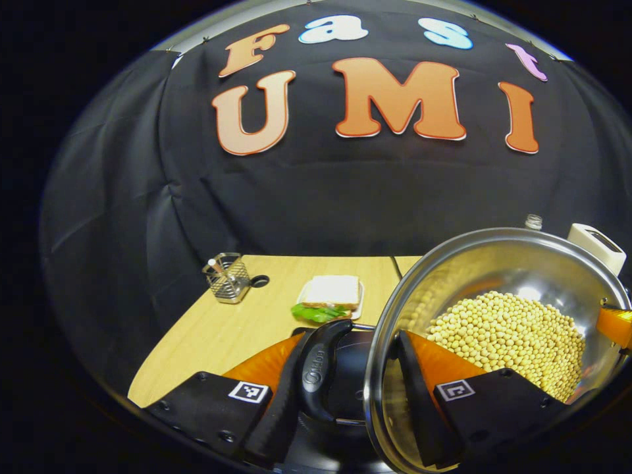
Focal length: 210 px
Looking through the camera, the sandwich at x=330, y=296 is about 15.7 inches away.
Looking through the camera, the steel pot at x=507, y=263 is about 6.0 inches away.
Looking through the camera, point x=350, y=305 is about 14.7 inches away.
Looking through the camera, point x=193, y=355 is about 12.0 inches away.
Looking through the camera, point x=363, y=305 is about 16.5 inches away.
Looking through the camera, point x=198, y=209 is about 27.9 inches away.
